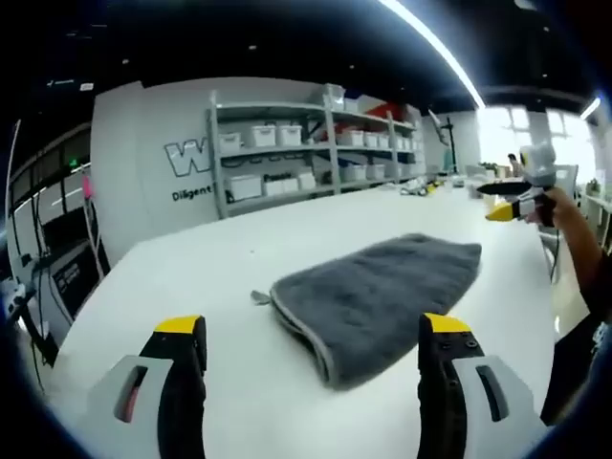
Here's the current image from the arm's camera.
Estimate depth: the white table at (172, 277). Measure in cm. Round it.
38 centimeters
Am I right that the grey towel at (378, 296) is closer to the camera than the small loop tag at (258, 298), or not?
yes
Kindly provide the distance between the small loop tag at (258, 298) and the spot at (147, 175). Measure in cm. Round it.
261 centimeters
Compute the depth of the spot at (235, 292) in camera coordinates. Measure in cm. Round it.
31 centimeters
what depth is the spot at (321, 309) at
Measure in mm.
213 millimeters
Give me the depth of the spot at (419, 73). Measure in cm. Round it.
260 centimeters
